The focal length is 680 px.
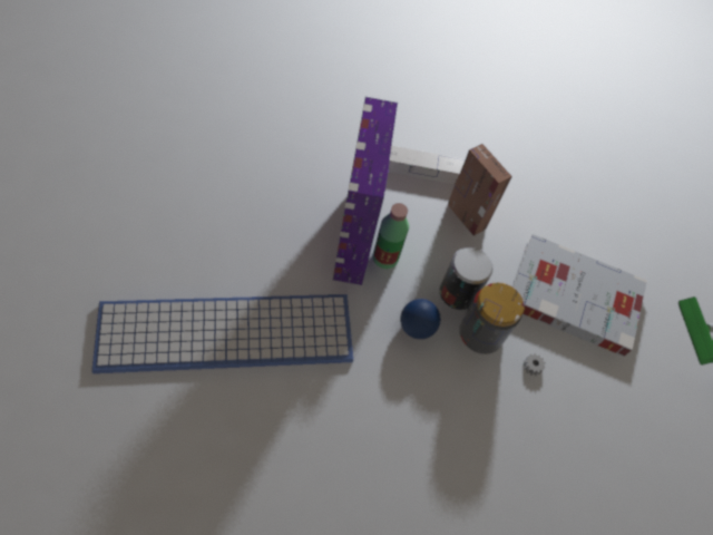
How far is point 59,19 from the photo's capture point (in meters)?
1.525

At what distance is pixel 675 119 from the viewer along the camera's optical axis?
5.215ft

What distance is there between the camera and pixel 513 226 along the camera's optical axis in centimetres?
137.8

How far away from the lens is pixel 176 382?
1.135 metres

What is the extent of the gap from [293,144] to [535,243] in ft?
1.745

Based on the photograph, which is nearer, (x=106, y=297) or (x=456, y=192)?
(x=106, y=297)

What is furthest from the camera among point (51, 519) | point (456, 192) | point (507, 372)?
point (456, 192)

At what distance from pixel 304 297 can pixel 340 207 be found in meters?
0.221

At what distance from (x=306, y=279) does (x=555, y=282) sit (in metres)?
0.467

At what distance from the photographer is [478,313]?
1.141 metres

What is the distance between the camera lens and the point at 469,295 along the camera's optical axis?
1.214 m

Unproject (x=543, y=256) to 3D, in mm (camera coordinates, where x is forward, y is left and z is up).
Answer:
(1310, -359, 20)

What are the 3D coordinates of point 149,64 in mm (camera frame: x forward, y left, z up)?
(1489, 452, 444)

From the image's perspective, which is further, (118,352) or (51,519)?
(118,352)

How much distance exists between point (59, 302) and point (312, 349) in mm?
447

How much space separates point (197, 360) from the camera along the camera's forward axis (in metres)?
1.141

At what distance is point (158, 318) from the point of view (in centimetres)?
117.5

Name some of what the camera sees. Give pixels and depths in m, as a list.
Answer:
- ball [420,319]: 1.171 m
- bottle [391,236]: 1.199 m
- box [478,188]: 1.268 m
- jar [491,318]: 1.120 m
